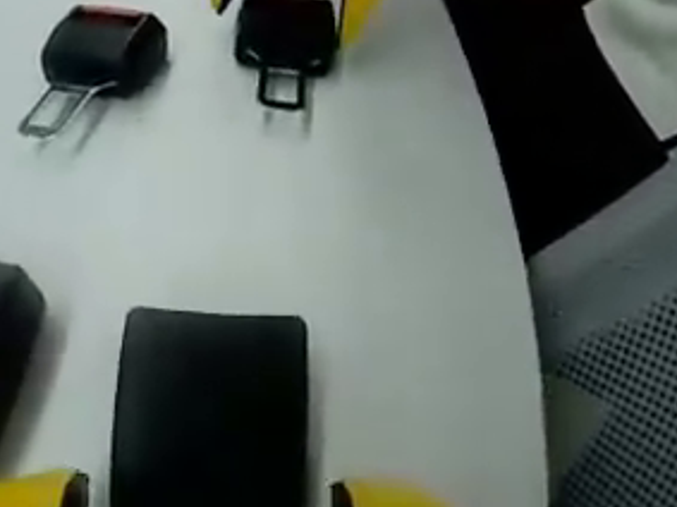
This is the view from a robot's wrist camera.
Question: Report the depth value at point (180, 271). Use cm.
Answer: 17.1 centimeters

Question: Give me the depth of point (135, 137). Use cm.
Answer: 19.9 centimeters

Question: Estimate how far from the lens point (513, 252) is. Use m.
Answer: 0.214 meters

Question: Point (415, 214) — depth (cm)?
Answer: 21.2 centimeters

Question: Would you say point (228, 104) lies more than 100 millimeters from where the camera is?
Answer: yes

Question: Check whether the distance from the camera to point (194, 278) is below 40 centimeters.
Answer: yes

